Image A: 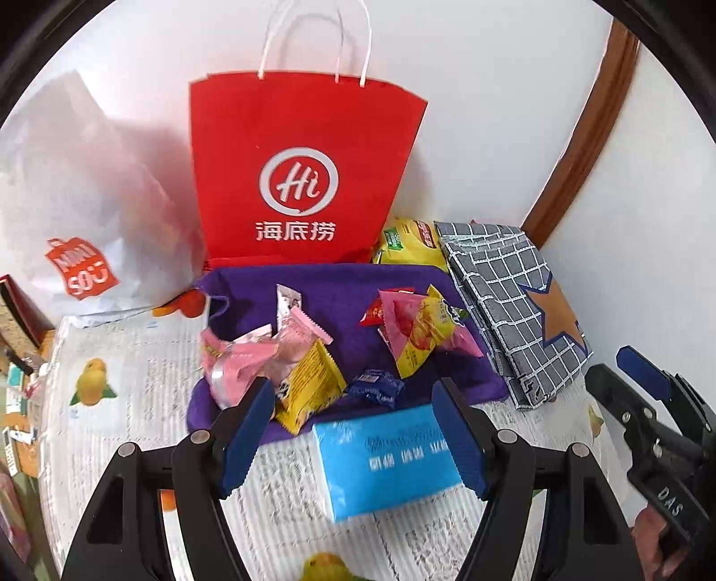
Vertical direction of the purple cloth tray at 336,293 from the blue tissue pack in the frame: up
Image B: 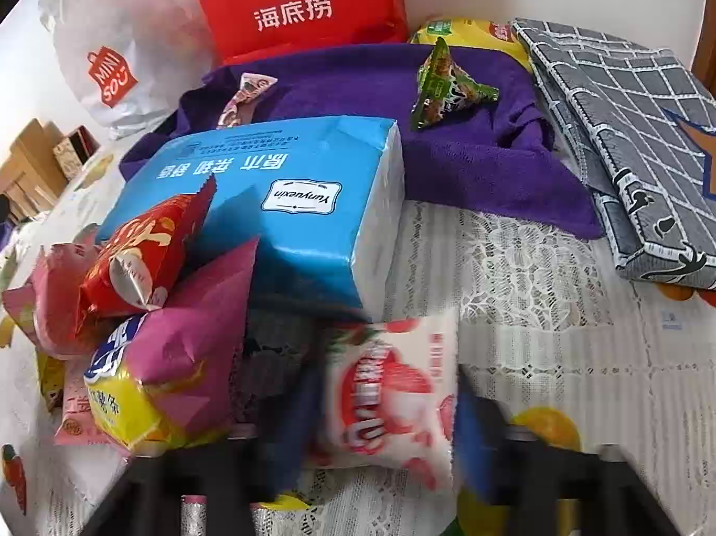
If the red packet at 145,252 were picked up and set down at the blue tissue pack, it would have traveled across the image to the right.
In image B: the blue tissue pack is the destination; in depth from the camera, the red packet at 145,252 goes farther
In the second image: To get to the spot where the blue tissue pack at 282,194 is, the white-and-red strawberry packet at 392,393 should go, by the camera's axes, 39 mm to the left, 68 mm up and 6 mm forward.
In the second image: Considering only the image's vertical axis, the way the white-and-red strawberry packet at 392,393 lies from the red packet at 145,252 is down.
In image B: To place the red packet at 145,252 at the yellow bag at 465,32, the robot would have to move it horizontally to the right in the image.
